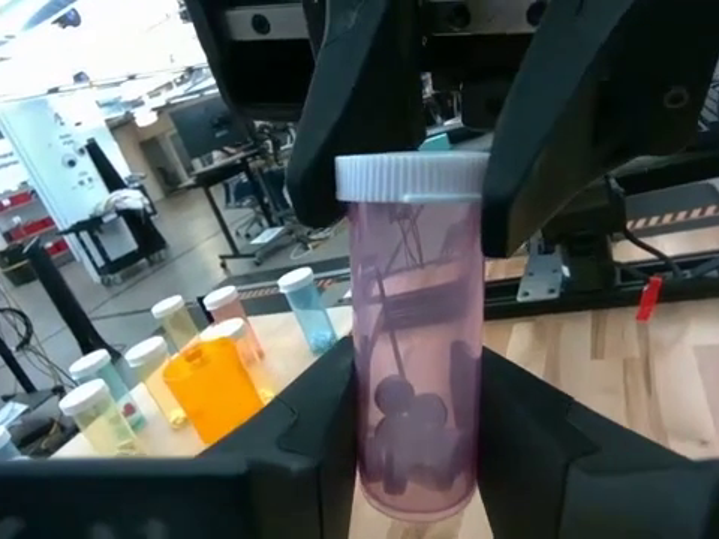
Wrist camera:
how far between the pink medicine bottle located at (x=415, y=330) and point (x=611, y=126)
Don't use digits.
sixty-four millimetres
Depth difference? point (x=694, y=313) vs. the pink medicine bottle located at (x=415, y=330). Don't use digits.
four hundred one millimetres
Q: distance between point (x=51, y=283) and point (x=694, y=313)? Don't use digits.
three thousand five hundred ninety-one millimetres
I'd like the distance from the camera to point (x=628, y=78). Don't use digits.
one hundred one millimetres
Please report how much more distance separates the camera from point (x=161, y=214) than from point (x=51, y=283). Don't use digits.
two thousand one hundred forty millimetres
Depth to point (x=208, y=148), please. Don't use digits.
four thousand fifty millimetres
What is the distance between point (x=351, y=493) and point (x=161, y=214), measured point to point? Don't use digits.
five thousand seven hundred ten millimetres
Is point (x=611, y=126) nearer than 51 millimetres to the camera or not?
no
